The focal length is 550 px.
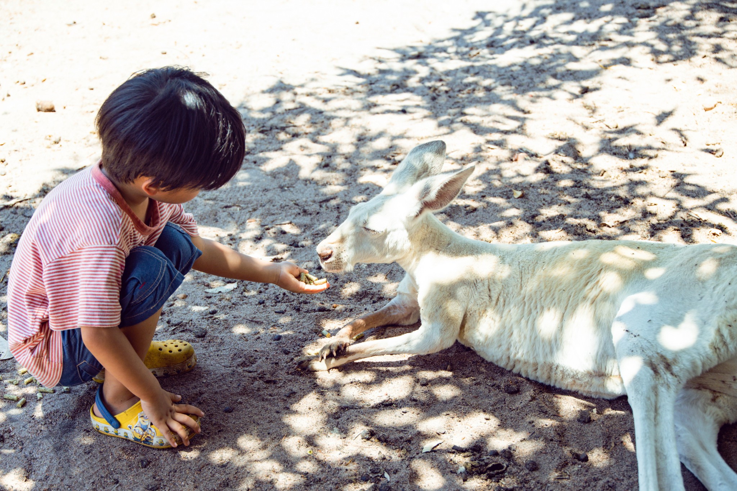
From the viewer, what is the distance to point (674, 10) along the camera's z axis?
576cm

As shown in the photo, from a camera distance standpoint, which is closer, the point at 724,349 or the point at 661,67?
the point at 724,349

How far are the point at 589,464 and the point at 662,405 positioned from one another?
33 cm

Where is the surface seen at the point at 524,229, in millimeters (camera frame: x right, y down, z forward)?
(974, -101, 3449)

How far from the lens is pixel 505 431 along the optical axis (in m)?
2.10

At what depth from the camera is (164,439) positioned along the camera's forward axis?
204 cm

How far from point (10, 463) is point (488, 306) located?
199 centimetres

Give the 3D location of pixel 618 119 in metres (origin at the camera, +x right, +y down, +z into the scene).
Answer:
(2.01, -1.01, 4.42)

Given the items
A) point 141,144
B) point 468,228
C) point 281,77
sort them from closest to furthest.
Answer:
point 141,144
point 468,228
point 281,77

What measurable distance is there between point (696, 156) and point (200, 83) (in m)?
3.55

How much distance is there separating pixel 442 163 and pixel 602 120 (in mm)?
2266

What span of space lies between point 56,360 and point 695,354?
7.40 ft

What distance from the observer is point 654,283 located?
6.94 feet

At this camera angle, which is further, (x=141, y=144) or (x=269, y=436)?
(x=269, y=436)

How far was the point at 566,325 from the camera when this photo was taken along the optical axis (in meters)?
2.32

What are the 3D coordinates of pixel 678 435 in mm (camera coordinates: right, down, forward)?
(1093, 669, 1939)

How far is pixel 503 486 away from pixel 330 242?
4.02ft

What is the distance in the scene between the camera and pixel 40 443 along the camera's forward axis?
2090mm

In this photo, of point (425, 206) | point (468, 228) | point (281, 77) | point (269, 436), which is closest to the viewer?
point (269, 436)

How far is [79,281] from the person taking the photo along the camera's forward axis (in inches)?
70.4

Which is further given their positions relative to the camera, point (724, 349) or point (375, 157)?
point (375, 157)

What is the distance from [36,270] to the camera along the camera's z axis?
75.0 inches

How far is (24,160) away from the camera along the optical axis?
4.23 meters
